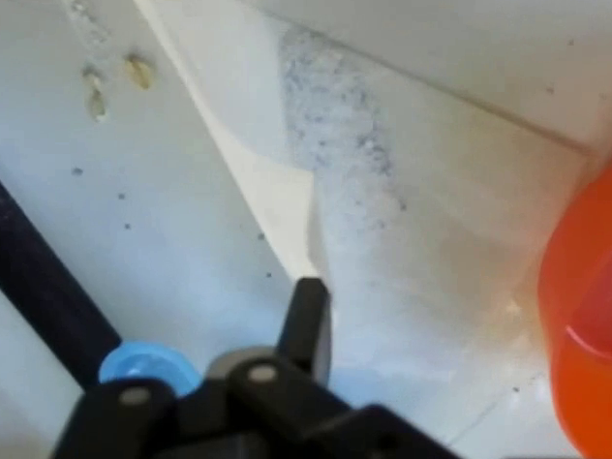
The spot at pixel (x=353, y=310) — depth? 0.240 meters, roughly.
Looking at this photo, what's the depth of the spot at pixel (x=403, y=243)? Close to 0.229 meters.
Distance of the spot at pixel (x=22, y=254) relative to the spot at pixel (x=413, y=438)? Estimated: 0.167 meters.
Estimate the true distance between the spot at pixel (x=403, y=243) and the spot at pixel (x=353, y=310). approx 0.030 meters
Where along the depth axis is the spot at pixel (x=413, y=438), counting from the camera? 0.091 meters.
Estimate depth: the spot at pixel (x=298, y=110). Around 0.209 meters.
What's the depth of the spot at pixel (x=149, y=90) in this frame? The camera is 0.206 meters from the spot at pixel (x=149, y=90).
